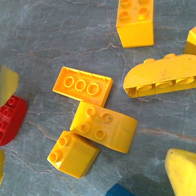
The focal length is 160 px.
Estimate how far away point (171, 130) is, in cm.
13.8
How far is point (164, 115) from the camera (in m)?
0.144
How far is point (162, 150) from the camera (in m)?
0.137
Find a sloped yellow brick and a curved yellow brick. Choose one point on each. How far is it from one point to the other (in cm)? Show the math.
Sloped yellow brick: at (73, 153), depth: about 14.2 cm
Curved yellow brick: at (105, 126), depth: about 14.3 cm
Gap in the image plane: about 3.7 cm
Depth gap = 14.3 - 14.2 = 0.1 cm
Distance = sqrt(gap in the image plane^2 + depth gap^2) = sqrt(3.7^2 + 0.1^2) = 3.7 cm
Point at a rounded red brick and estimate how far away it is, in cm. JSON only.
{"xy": [6, 120], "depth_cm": 19.7}
